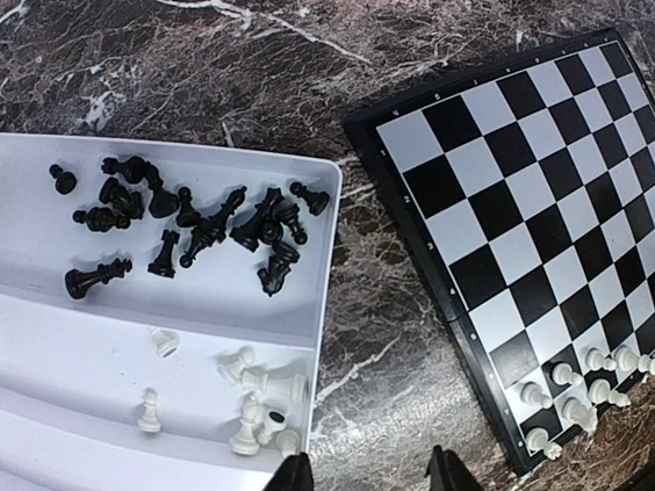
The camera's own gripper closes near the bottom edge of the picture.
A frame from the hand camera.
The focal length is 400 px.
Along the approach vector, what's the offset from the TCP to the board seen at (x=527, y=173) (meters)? 0.192 m.
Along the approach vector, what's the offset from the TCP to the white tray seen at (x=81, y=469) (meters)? 0.069 m.
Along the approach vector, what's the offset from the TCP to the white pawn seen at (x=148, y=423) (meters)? 0.089 m.
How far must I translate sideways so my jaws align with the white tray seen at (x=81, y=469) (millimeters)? 208 mm left.
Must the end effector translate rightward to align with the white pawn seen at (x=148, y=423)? Nope.
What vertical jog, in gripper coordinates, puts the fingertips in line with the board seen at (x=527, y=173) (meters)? 0.038 m up.
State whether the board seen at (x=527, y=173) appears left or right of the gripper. Right.
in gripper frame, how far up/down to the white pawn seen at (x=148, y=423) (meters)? 0.094 m down.
